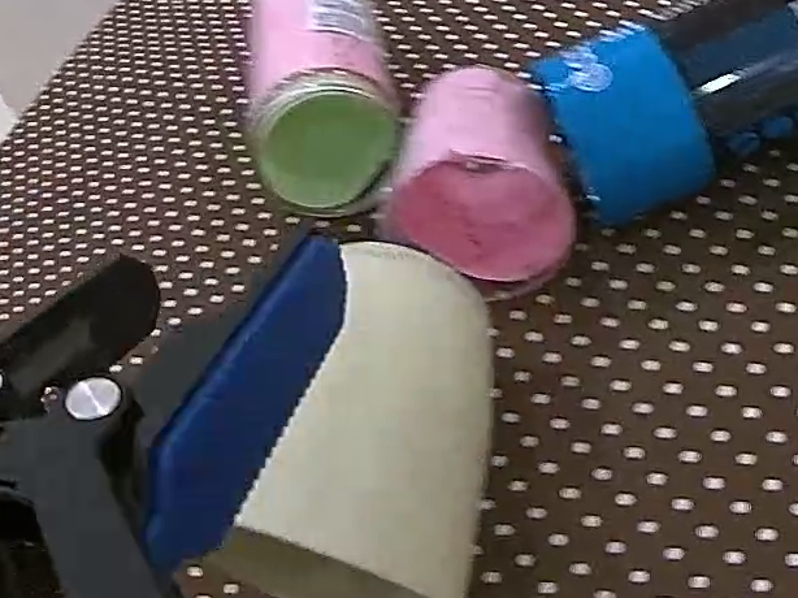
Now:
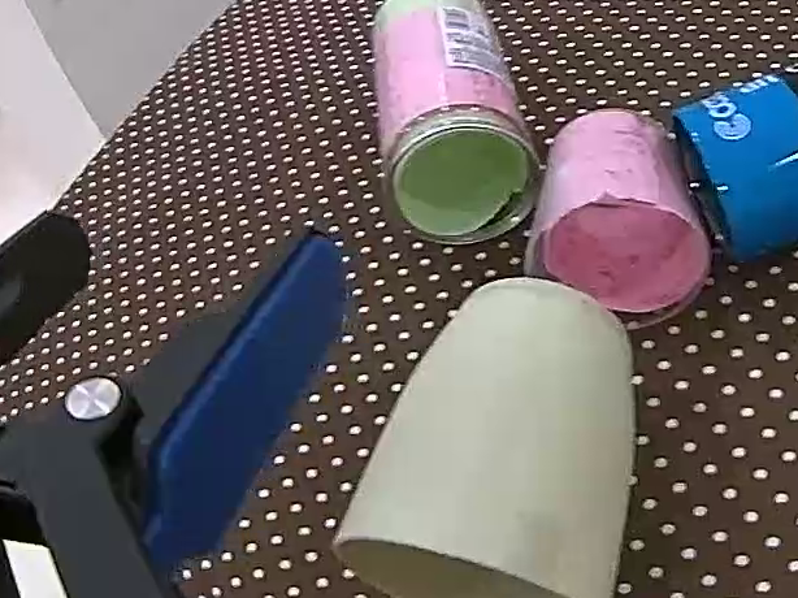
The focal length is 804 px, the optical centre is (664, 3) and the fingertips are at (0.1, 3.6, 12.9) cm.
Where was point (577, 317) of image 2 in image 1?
[438, 289]
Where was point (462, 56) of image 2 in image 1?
[327, 20]
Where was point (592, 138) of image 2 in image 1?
[447, 96]
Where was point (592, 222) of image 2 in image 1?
[455, 187]
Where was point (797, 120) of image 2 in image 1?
[663, 69]
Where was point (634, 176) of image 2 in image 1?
[490, 132]
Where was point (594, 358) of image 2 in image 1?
[454, 331]
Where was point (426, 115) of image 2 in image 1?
[289, 79]
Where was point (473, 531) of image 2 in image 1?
[332, 520]
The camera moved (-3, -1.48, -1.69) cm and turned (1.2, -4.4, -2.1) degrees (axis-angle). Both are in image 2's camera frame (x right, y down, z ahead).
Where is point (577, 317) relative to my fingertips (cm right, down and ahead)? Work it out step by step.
Match in image 1: (438, 289)
Lens distortion: too large to triangulate
Depth by eye ≈ 23.8 cm
Right of the camera ≈ -2.7 cm
Down from the camera ≈ 9.9 cm
Offset = (right, down, depth) - fingertips = (-2.7, 9.9, 23.8) - (0.1, 3.6, 12.9) = (-2.8, 6.3, 10.9) cm
Between the fingers? no
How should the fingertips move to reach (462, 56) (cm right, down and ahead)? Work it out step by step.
Match in image 1: (327, 20)
Lens distortion: too large to triangulate
Depth by eye ≈ 36.2 cm
Right of the camera ≈ -9.3 cm
Down from the camera ≈ 2.4 cm
Offset = (right, down, depth) - fingertips = (-9.3, 2.4, 36.2) - (0.1, 3.6, 12.9) = (-9.4, -1.2, 23.3) cm
Between the fingers? no
